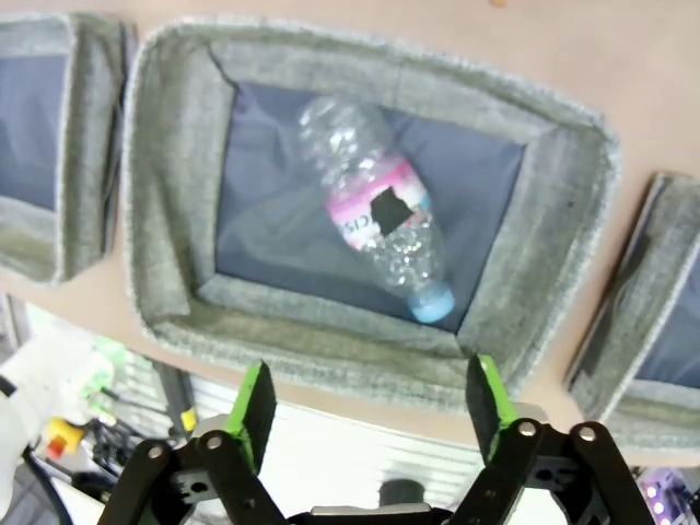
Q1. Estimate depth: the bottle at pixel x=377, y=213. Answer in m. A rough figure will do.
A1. about 0.24 m

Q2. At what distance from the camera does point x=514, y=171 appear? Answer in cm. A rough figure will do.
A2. about 26 cm

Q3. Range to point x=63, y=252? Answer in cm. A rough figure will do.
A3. about 25 cm

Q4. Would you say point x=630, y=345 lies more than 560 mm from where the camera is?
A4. no

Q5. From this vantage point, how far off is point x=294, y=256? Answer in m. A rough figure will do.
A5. about 0.31 m

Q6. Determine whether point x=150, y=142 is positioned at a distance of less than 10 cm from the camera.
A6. no

